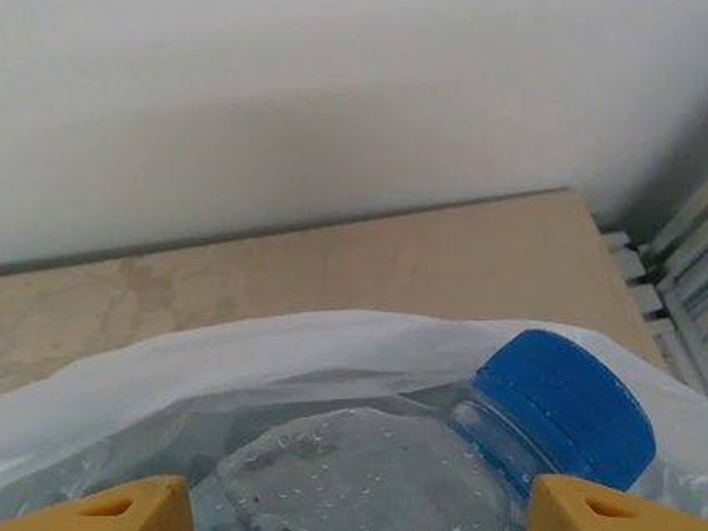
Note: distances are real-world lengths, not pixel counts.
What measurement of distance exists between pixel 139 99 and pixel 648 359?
37.0 cm

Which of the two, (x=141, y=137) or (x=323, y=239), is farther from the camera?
(x=323, y=239)

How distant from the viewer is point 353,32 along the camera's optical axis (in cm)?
34.7

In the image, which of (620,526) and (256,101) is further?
(256,101)

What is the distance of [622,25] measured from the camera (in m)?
0.39

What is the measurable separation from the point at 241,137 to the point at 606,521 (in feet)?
1.15

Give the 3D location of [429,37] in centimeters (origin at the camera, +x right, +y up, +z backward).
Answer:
(4.2, 12.5, -36.1)

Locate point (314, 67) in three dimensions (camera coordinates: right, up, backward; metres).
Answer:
(-0.022, 0.109, -0.361)

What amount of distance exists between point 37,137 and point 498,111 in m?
0.28

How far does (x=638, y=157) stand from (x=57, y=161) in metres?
0.42

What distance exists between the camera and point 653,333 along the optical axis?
48.1 cm

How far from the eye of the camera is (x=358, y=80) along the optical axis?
37.7cm

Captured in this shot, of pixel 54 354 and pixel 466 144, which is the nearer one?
pixel 54 354

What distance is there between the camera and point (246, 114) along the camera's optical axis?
14.93 inches

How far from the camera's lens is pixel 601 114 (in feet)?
1.50

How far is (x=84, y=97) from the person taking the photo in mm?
342

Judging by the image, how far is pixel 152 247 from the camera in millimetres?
465
